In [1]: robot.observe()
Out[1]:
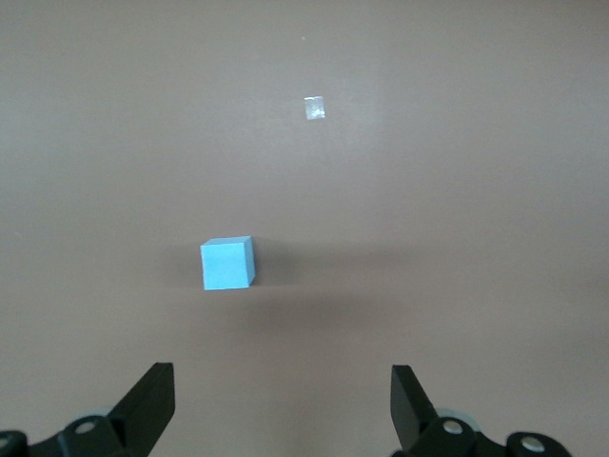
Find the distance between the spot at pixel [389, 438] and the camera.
That's 59.8 cm.
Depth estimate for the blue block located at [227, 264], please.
Approximately 48.6 cm.
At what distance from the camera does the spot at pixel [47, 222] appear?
It's roughly 53.8 cm from the lens.
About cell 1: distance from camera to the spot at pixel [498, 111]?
About 50.8 cm from the camera.
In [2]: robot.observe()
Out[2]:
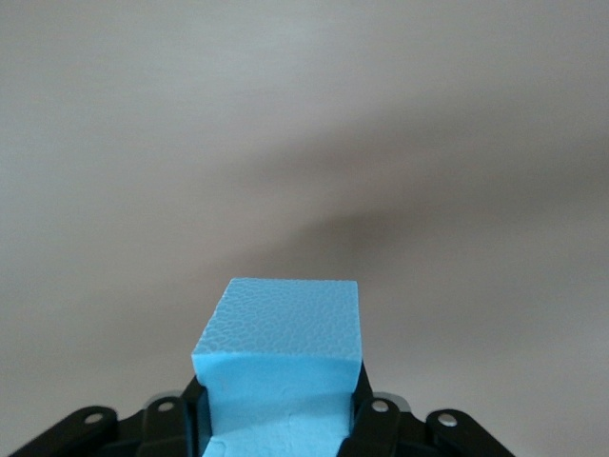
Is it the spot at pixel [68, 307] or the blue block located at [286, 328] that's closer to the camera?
It's the blue block located at [286, 328].
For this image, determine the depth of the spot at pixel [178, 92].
I'd say 28.7 cm.
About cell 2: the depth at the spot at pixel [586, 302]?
36.1 cm.
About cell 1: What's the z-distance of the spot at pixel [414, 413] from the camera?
11.6 cm, roughly.
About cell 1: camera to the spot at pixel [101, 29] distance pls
49.1 cm from the camera.
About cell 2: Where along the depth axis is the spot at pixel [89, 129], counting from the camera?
Roughly 29.7 cm.
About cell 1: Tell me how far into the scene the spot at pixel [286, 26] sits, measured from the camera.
It's 48.9 cm away.
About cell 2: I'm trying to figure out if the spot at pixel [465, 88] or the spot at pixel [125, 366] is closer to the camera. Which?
The spot at pixel [465, 88], I think.
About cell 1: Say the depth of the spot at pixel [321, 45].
Close to 49.3 cm.
